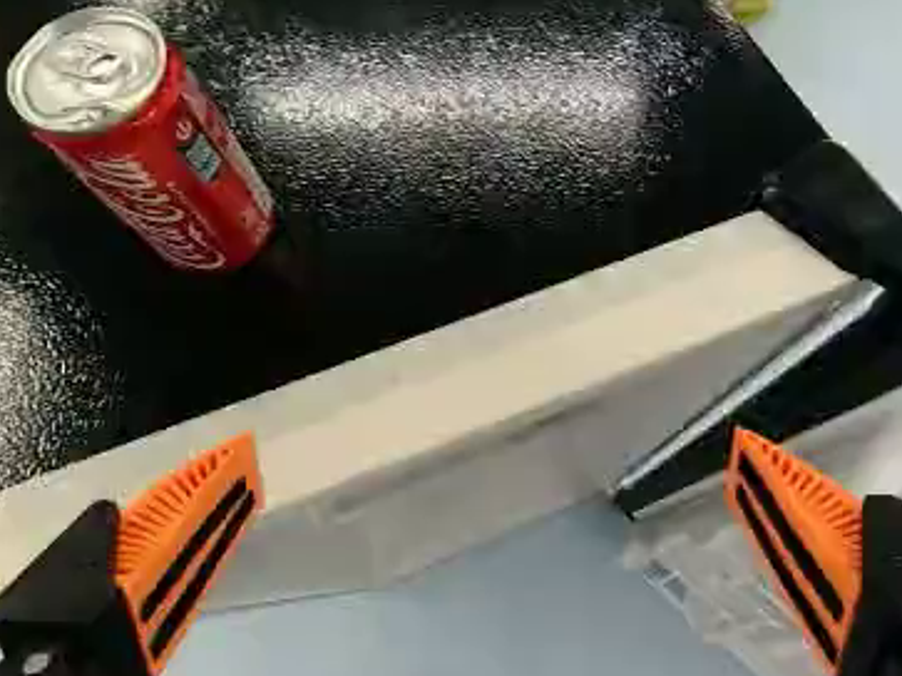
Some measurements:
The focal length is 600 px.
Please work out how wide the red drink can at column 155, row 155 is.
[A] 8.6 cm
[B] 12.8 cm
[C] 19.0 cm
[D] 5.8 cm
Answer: D
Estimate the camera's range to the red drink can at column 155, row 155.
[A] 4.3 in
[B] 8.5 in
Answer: B
